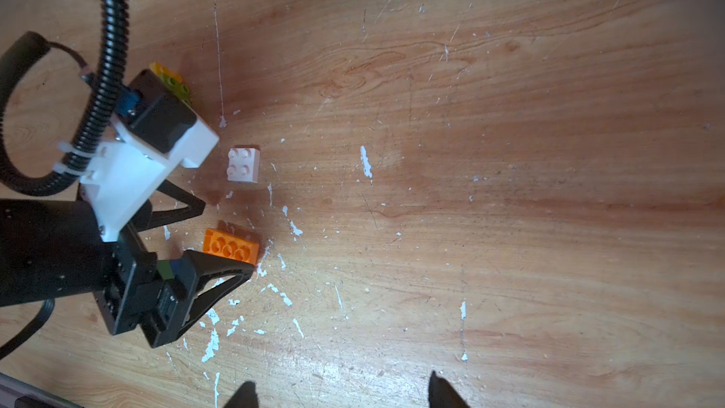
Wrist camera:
> which way sideways does the pale studded block at (244, 156) need to go in the picture to line up with the gripper? Return JSON.
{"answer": "right"}
> Given a maximum fingertip travel of 100 mm, is the orange plastic brick at (221, 244) within reach of the gripper? Return JSON.
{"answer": false}
> The direction from the orange plastic brick at (221, 244) to the pale studded block at (244, 156) in the image: down or up? Return JSON.
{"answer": "up"}
